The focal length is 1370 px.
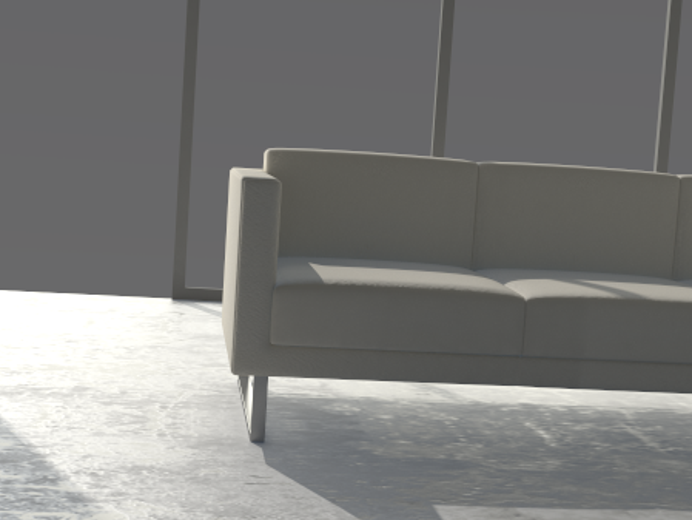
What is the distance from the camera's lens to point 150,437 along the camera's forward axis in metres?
3.05

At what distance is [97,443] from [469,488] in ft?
2.67

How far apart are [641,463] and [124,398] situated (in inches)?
51.0

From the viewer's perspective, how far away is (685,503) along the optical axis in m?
2.75

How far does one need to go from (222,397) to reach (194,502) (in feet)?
3.39

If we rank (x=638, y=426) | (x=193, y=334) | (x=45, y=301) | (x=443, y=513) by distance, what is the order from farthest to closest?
1. (x=45, y=301)
2. (x=193, y=334)
3. (x=638, y=426)
4. (x=443, y=513)

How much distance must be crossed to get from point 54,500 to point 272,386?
51.8 inches

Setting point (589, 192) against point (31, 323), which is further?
point (31, 323)

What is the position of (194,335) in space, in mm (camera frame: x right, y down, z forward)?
(-508, 255, 4617)

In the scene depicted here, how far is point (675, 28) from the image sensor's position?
5679mm

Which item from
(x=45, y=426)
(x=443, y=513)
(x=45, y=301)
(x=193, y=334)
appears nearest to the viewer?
(x=443, y=513)

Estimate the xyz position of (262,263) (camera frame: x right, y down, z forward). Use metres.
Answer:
(-0.18, 0.01, 3.02)

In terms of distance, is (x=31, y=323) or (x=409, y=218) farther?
(x=31, y=323)

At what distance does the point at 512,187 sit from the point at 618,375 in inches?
28.6

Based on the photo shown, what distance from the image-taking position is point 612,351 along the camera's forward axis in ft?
10.2

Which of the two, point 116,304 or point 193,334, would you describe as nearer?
point 193,334

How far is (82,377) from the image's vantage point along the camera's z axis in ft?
12.2

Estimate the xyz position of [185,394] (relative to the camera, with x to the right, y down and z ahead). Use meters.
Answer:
(-0.42, 0.35, 3.58)

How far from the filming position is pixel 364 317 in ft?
9.97

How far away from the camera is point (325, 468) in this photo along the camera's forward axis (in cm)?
286

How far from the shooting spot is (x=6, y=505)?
245cm

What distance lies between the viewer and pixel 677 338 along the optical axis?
3130mm

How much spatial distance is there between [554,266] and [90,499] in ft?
5.35
